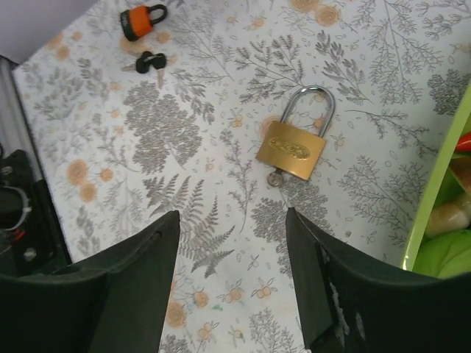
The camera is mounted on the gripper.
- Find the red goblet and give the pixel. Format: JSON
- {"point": null}
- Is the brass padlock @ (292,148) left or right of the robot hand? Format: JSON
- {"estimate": "right"}
